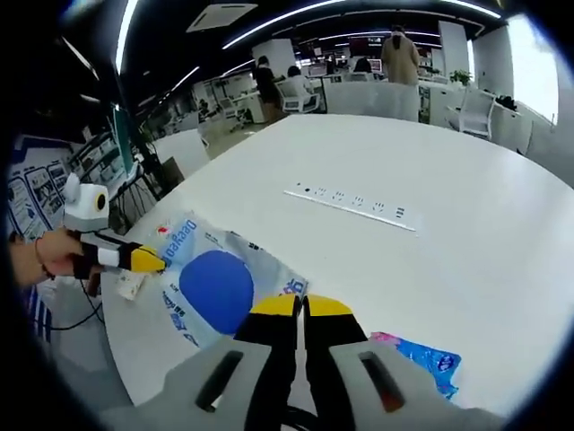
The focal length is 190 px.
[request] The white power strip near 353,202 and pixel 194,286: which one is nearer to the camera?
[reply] Pixel 194,286
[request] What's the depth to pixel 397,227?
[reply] About 28.2 cm
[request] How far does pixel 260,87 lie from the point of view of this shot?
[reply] About 308.6 cm
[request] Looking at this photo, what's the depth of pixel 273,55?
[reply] About 387.9 cm
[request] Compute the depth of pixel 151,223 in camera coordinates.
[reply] About 47.3 cm
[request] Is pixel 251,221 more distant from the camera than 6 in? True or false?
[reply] True
